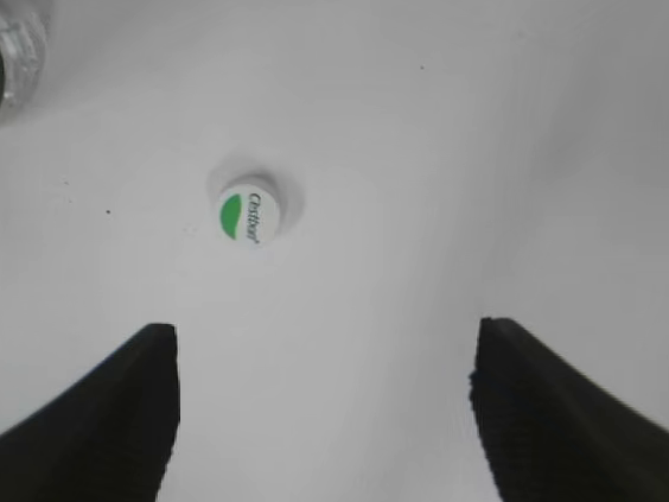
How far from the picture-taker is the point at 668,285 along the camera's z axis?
278mm

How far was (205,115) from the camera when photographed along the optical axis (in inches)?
9.99

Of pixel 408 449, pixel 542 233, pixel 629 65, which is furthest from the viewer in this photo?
pixel 408 449

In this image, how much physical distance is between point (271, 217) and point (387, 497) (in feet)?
0.569

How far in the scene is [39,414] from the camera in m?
0.085

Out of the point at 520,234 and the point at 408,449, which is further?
the point at 408,449

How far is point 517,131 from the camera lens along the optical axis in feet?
0.831

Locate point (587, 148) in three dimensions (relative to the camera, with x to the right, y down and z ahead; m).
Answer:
(0.111, -0.045, 0.255)

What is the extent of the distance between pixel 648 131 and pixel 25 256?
0.944 ft

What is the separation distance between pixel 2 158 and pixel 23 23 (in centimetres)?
6.0

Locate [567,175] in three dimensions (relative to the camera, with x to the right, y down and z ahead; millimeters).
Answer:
(104, -34, 260)

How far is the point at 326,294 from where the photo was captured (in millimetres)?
282

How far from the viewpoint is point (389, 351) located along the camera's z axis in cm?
29.2

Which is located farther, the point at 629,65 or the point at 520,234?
the point at 520,234

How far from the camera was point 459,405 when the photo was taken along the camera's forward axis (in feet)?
0.992

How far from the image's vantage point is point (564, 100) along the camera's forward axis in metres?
0.248

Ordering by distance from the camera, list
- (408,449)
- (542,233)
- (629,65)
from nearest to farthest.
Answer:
(629,65) → (542,233) → (408,449)

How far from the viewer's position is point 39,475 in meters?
0.070

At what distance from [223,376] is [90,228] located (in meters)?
0.097

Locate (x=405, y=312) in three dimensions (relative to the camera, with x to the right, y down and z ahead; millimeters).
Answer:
(35, 30, 285)

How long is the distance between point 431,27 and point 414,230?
88 mm

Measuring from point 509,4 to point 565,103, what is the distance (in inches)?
1.89
